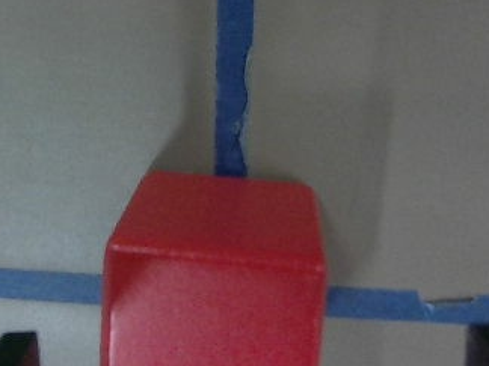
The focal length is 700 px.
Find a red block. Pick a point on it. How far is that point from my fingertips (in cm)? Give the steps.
Where the fingertips would meet: pixel (247, 342), depth ≈ 16.0 cm
Red block: pixel (215, 277), depth ≈ 15.4 cm
Forward = object depth − fingertip depth = 15.4 − 16.0 = -0.6 cm
Right of the fingertips ≈ -0.8 cm
Down from the fingertips ≈ -1.7 cm
Straight-line distance = √(forward² + right² + down²) = √((-0.6)² + (-0.8)² + (-1.7)²) = 2.0 cm
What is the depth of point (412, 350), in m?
0.205
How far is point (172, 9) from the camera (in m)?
0.190
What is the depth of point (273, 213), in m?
0.176
